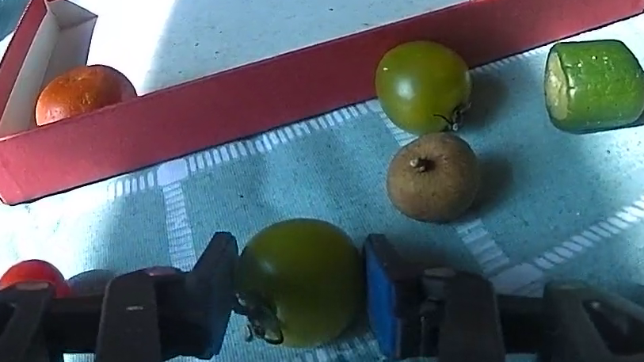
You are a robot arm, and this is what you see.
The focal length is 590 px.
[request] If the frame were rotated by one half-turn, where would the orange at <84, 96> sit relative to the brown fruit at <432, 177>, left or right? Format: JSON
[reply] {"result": "right"}
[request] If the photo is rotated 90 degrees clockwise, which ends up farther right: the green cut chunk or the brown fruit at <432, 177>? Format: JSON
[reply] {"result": "the green cut chunk"}
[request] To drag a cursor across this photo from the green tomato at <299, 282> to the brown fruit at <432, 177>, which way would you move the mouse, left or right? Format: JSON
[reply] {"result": "right"}
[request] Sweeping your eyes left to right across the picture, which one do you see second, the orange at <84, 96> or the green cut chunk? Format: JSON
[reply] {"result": "the green cut chunk"}
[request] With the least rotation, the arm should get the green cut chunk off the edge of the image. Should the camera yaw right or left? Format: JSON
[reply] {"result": "left"}
